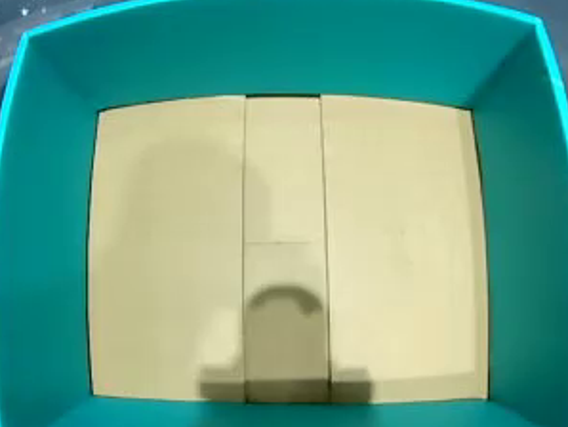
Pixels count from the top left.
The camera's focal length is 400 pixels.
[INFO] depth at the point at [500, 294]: 29.4 cm
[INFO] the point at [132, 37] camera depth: 26.5 cm
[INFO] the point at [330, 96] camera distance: 35.5 cm
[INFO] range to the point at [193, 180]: 34.2 cm
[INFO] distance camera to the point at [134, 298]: 32.3 cm
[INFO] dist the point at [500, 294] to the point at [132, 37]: 34.9 cm
